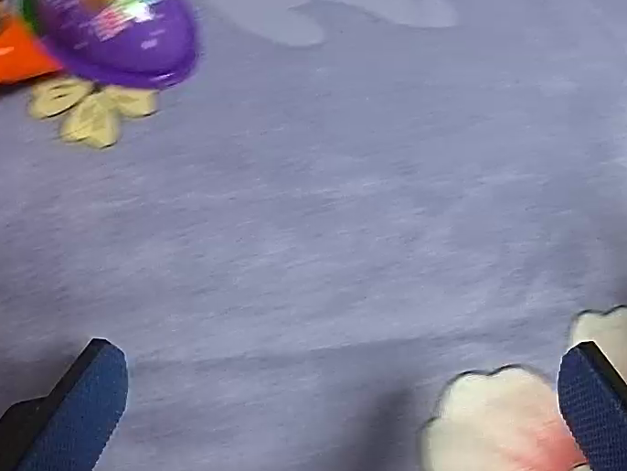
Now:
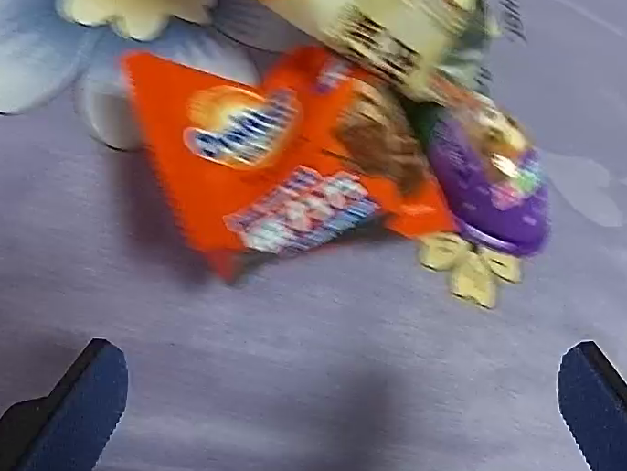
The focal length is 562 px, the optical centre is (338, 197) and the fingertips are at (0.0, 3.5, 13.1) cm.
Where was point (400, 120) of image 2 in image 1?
out of view
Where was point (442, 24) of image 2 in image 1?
out of view
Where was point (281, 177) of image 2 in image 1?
out of view
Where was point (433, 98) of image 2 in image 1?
out of view
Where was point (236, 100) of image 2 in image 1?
out of view
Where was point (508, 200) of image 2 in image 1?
[113, 28]
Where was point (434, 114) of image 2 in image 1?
out of view
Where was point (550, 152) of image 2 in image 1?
out of view
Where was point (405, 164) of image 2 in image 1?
out of view
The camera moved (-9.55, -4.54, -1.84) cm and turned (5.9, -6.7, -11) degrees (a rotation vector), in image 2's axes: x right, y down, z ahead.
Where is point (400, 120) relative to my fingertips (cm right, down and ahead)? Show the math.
Match in image 1: out of view, so can't triangulate
Estimated depth ≈ 15.6 cm
Right of the camera = (x − centre x) × depth ÷ focal length = (400 − 338) × 15.6 ÷ 562 = 1.7 cm
Down from the camera = (y − centre y) × depth ÷ focal length = (120 − 197) × 15.6 ÷ 562 = -2.1 cm
From the fingertips = (right, down, depth) − fingertips = (1.7, -2.1, 15.6) − (0.0, 3.5, 13.1) = (1.7, -5.6, 2.5) cm
Between the fingers? no
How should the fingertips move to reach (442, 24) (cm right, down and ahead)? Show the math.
Match in image 1: out of view, so can't triangulate
Estimated depth ≈ 14.9 cm
Right of the camera ≈ 2.9 cm
Down from the camera ≈ -4.8 cm
From the fingertips = (right, down, depth) − fingertips = (2.9, -4.8, 14.9) − (0.0, 3.5, 13.1) = (2.9, -8.3, 1.8) cm
Between the fingers? no
